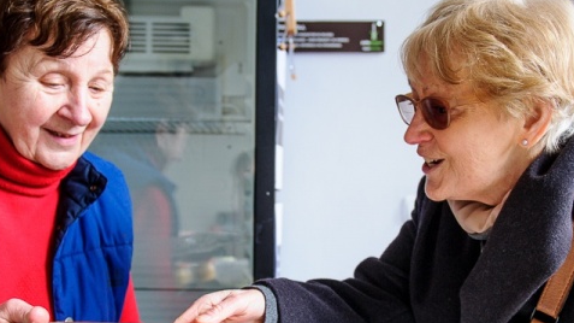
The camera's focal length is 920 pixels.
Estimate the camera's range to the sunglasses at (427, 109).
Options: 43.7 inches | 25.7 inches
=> 43.7 inches
